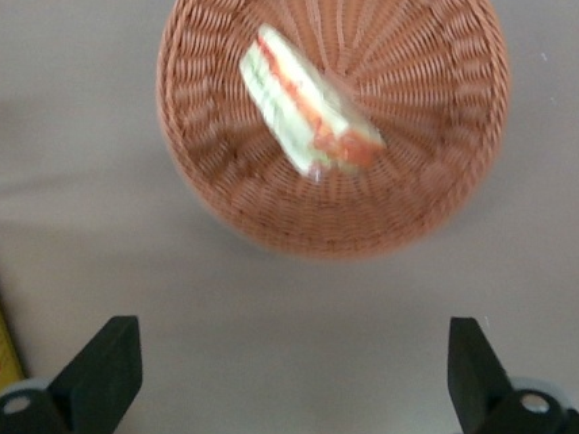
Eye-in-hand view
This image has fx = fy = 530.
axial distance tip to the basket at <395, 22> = 32.2 centimeters
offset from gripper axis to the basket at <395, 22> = right: 6.5 centimeters / up: 11.9 centimeters
